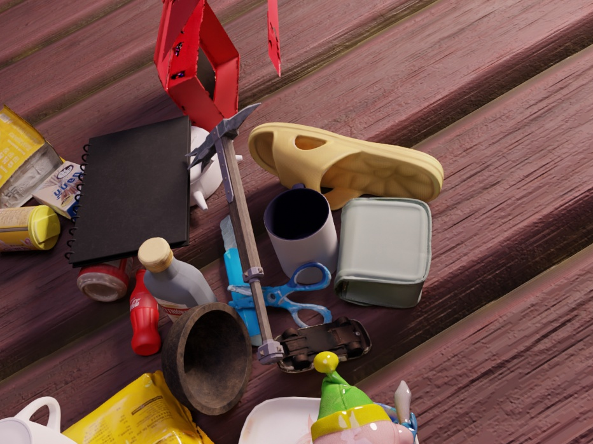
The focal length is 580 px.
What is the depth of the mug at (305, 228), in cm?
72.9
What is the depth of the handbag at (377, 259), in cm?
69.5
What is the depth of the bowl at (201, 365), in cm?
65.5
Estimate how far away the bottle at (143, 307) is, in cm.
75.6
